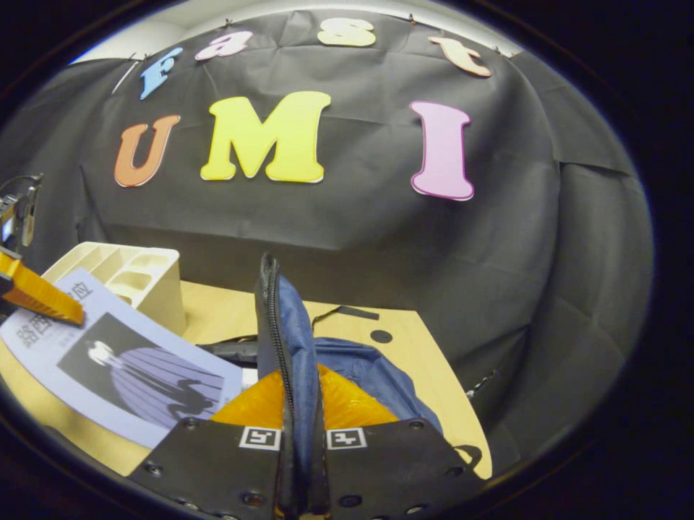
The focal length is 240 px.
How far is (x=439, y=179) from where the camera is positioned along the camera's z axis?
0.52m

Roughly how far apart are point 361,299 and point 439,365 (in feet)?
0.98

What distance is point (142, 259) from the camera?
1.111 feet

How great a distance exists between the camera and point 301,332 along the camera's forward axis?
5.22 inches

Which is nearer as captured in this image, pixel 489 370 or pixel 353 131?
pixel 353 131

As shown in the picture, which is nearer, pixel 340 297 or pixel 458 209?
pixel 458 209

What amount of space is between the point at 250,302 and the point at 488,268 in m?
0.67

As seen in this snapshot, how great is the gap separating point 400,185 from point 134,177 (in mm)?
846

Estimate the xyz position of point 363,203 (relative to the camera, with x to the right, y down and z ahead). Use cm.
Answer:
(4.3, -15.4, 55.4)

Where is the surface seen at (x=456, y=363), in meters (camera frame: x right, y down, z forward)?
(0.399, 0.382, 0.684)

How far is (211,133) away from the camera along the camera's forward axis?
1.698 feet

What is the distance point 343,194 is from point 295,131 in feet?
0.76

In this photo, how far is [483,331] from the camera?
64.2cm

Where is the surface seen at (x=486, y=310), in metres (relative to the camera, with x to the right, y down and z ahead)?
(0.436, 0.156, 0.623)

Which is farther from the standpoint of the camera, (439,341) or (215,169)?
(439,341)

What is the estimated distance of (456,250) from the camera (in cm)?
58.7

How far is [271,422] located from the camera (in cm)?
6.8

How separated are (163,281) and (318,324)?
0.37 m

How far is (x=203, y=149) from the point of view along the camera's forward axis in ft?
1.73

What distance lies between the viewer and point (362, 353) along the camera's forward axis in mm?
383

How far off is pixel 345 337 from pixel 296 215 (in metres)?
0.35
